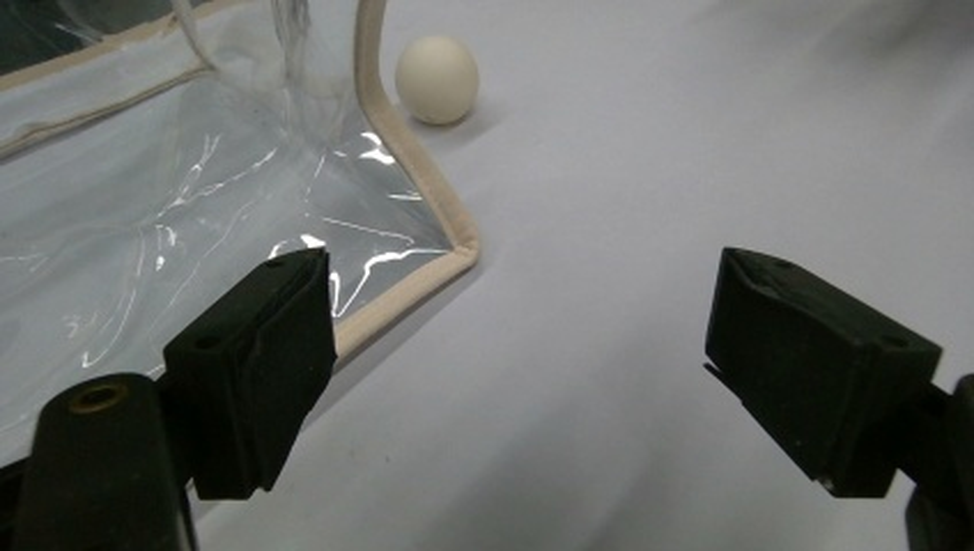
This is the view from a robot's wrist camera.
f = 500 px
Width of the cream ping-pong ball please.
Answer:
Around 0.039m, I'd say.
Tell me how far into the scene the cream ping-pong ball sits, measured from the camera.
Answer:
The camera is 0.224m from the cream ping-pong ball.
